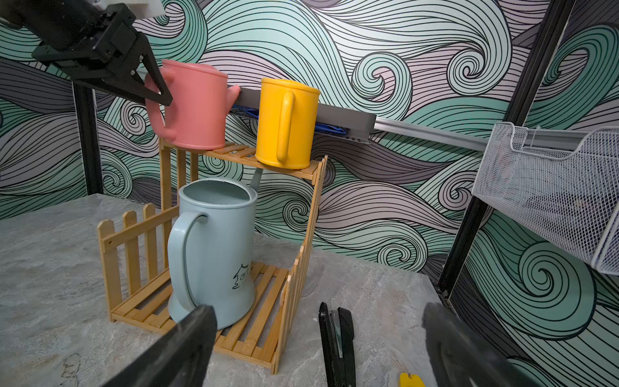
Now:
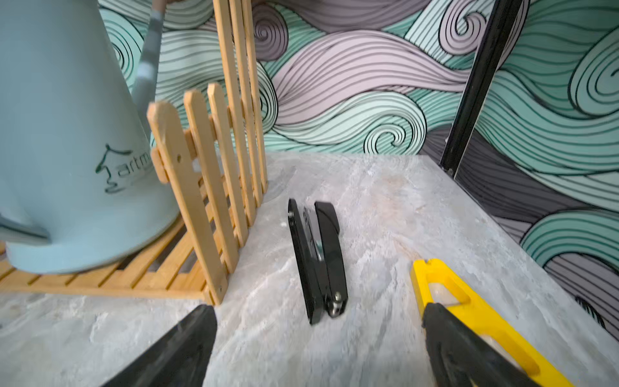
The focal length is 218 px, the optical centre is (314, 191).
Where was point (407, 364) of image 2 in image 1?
out of view
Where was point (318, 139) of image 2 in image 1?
[343, 243]
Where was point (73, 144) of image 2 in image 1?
[231, 265]
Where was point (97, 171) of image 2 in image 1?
[233, 277]
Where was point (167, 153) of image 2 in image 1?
[288, 295]
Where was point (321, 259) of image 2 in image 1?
[341, 357]
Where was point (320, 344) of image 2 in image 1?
out of view
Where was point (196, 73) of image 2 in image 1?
[271, 183]
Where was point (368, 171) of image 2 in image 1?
[378, 282]
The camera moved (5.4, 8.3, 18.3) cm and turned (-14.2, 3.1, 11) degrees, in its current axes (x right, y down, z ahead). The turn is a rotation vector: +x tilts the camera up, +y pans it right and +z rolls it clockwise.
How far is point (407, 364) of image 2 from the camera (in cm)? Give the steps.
In image 1: out of view, so can't triangulate
Depth ≈ 17.1 cm
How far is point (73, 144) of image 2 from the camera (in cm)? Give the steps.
In image 1: (231, 265)
Lens distortion: small
With the camera's turn undone = (231, 265) rotated by (14.2, -3.1, -11) degrees = (233, 224)
Parallax in x = 233 - 73 = 160 px
Pixels from centre = 233 - 314 = -81 px
Depth = (focal length · move right - pixels from centre · move ahead) / parallax = (218 · 5.4 - (-81) · 18.3) / 160 = (1177.2 - (-1482.3)) / 160 = 2659.5 / 160 = 16.6 cm
